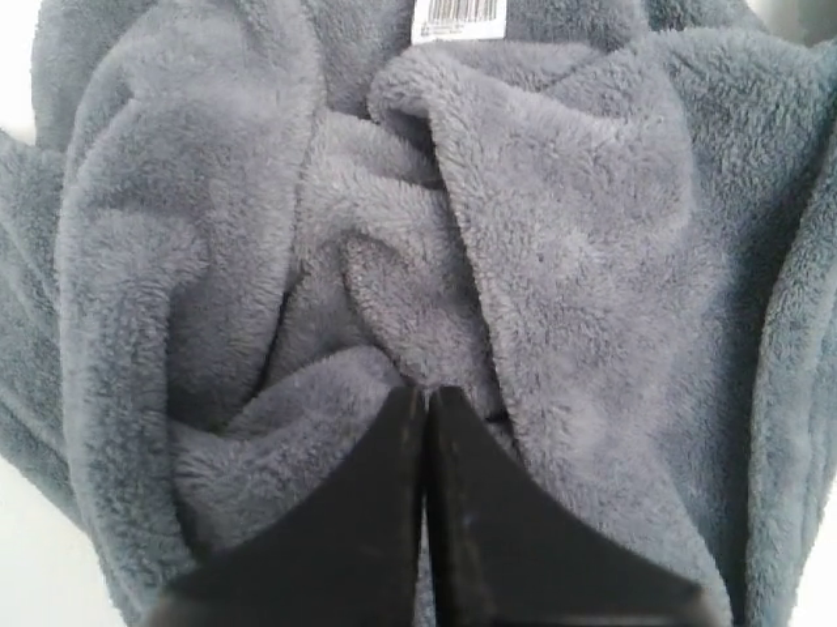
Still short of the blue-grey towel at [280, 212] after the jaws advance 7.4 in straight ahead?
No.
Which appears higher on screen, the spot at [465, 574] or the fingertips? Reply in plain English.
In the image, the fingertips appear higher than the spot at [465, 574].
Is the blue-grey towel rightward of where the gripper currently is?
No.
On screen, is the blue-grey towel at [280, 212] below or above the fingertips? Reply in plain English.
In the image, the blue-grey towel at [280, 212] is above the fingertips.
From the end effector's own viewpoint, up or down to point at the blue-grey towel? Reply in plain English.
In the picture, up.
